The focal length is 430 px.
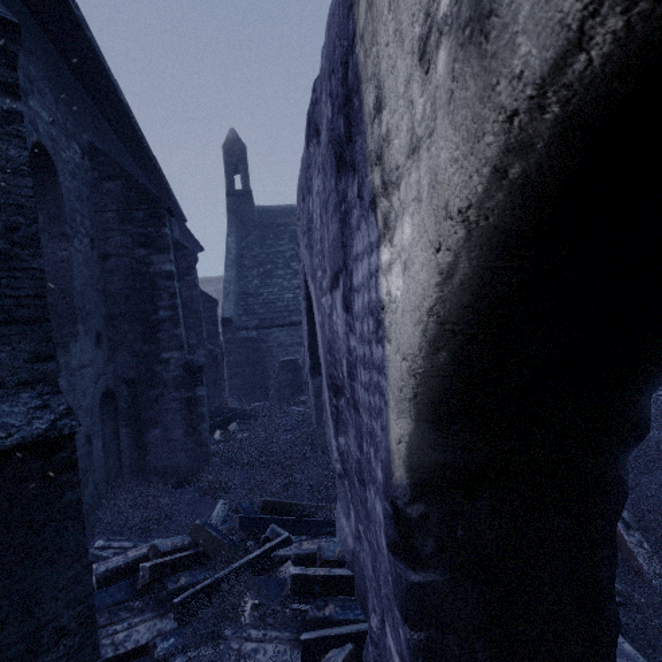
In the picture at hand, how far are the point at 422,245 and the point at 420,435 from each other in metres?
0.69

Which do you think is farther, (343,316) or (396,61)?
(343,316)

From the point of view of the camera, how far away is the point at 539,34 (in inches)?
21.0

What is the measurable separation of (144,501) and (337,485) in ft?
10.8

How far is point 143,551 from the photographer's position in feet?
15.4

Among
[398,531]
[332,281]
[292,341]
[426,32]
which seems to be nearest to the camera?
[426,32]

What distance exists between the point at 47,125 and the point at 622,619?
8.19 metres

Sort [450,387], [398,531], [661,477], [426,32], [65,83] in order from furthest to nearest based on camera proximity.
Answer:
[65,83] → [661,477] → [398,531] → [450,387] → [426,32]

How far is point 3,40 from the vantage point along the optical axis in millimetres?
2808

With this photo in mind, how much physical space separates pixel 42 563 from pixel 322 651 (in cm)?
200

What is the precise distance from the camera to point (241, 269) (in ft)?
59.9

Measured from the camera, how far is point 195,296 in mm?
11692

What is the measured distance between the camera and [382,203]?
1.47 meters

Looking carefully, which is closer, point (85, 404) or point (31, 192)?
point (31, 192)

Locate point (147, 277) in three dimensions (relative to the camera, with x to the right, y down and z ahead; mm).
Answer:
(-3264, -952, 7427)

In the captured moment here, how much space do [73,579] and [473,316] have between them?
122 inches

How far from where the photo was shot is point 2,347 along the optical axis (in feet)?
8.72

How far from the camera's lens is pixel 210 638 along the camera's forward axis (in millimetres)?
3673

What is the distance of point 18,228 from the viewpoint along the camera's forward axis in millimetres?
2812

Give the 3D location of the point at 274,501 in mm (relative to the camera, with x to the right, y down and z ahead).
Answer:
(-707, 2101, 5310)

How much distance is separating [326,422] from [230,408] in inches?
317

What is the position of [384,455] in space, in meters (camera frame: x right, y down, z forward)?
(0.21, 0.49, 1.72)

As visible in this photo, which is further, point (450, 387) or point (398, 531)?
point (398, 531)
